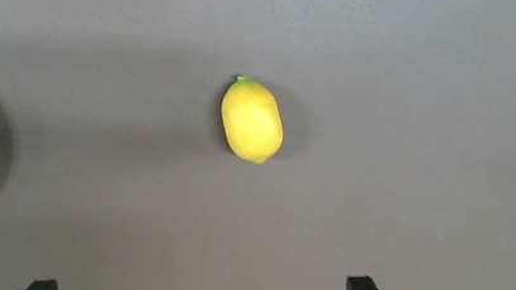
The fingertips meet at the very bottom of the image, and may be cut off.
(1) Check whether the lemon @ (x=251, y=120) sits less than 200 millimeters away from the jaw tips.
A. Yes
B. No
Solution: B
